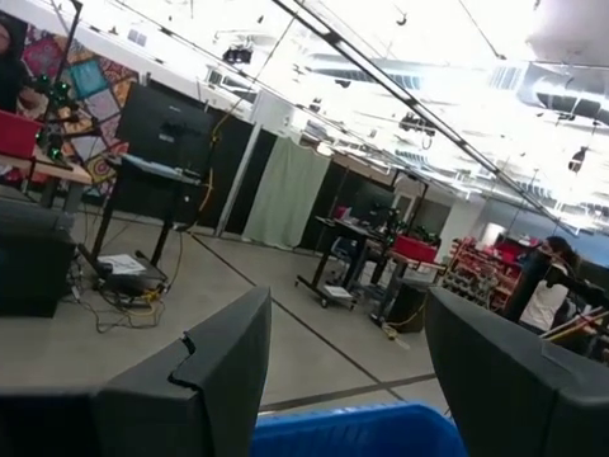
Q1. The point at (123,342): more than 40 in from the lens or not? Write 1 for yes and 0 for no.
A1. 1

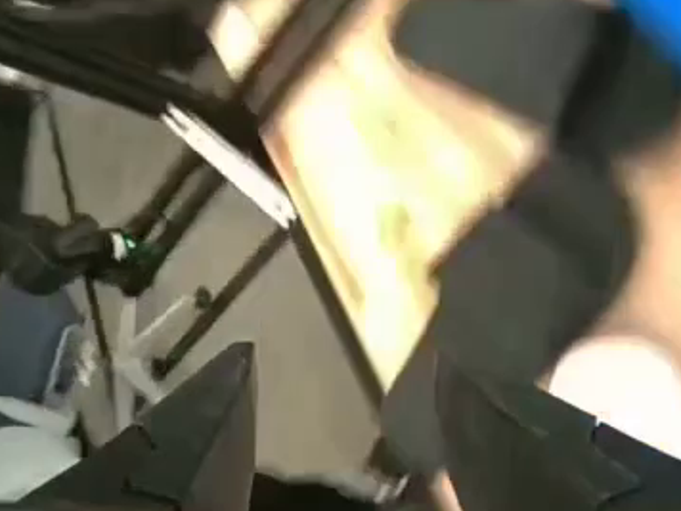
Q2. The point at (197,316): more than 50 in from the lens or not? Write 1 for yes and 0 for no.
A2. 1

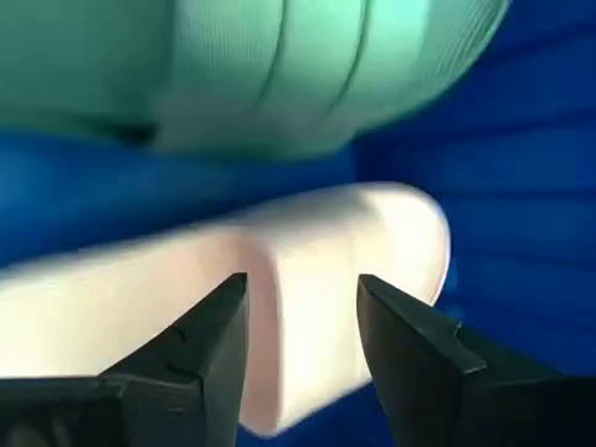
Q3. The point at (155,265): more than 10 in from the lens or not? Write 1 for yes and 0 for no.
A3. 0

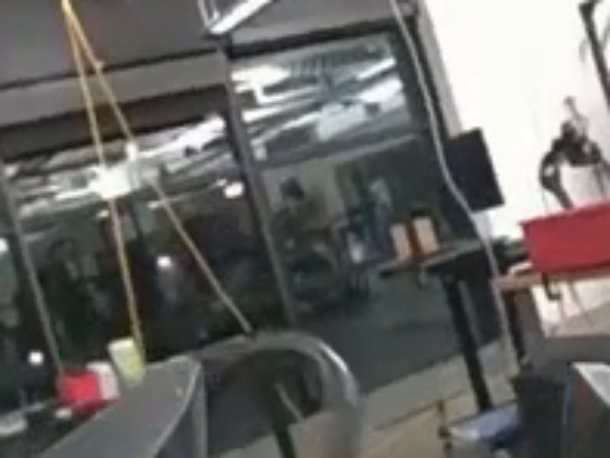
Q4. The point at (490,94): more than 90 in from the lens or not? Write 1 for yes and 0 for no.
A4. 1

